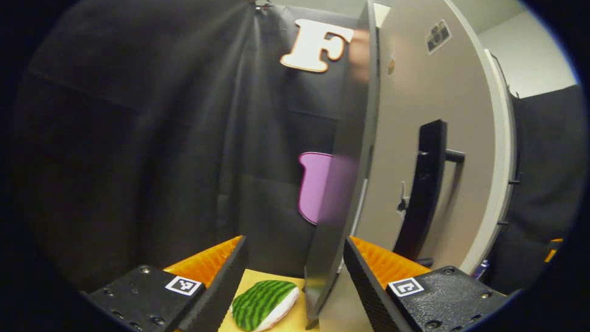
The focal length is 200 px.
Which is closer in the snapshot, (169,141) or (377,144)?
(377,144)

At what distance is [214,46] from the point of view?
43.0cm

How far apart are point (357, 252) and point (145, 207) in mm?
448

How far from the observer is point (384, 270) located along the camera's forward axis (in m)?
0.088

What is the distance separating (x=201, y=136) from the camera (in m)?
0.485

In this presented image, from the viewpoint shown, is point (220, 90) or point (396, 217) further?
point (220, 90)

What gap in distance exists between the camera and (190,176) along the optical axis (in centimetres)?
46.7

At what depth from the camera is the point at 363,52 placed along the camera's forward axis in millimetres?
354

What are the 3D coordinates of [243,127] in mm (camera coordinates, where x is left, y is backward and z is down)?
(171, -615, -143)

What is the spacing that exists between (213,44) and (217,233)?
0.667 metres

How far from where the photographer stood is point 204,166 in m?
0.511

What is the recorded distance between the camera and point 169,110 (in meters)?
0.359

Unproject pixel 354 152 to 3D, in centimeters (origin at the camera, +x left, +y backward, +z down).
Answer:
(-11.0, -34.9, -2.7)

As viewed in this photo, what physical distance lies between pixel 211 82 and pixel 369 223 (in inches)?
21.71

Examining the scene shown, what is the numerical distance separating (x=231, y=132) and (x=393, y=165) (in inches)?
19.33

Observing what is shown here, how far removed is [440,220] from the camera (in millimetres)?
130

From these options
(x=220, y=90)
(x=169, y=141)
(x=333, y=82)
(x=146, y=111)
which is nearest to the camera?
(x=146, y=111)

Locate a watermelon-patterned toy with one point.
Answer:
(264, 304)
